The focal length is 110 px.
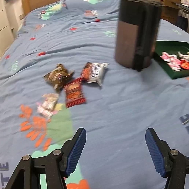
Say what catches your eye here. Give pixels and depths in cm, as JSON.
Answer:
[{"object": "tall black-and-brown kettle", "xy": [136, 37], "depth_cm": 26.9}, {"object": "green tray", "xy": [187, 73], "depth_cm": 29.1}]

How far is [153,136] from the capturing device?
0.291ft

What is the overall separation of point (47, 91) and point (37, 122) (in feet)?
0.329

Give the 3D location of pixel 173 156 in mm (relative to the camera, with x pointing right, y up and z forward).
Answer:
(55, -45, 57)

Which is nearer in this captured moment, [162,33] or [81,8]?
[162,33]

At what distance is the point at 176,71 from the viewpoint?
1.021 feet

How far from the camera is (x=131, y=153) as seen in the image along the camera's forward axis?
0.198m

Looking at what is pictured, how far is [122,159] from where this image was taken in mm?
194

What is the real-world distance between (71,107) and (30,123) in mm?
129

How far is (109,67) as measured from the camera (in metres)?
0.357

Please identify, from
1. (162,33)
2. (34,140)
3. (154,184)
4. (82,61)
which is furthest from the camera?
(162,33)

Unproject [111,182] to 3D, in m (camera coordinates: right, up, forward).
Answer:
(0.024, -0.170, 0.167)

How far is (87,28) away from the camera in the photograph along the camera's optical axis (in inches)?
23.62

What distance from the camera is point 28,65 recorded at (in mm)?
438

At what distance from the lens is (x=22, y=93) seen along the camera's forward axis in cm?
34.2

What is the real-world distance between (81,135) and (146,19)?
249 millimetres

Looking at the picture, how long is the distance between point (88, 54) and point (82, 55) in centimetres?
2.3

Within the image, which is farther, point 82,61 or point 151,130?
point 82,61
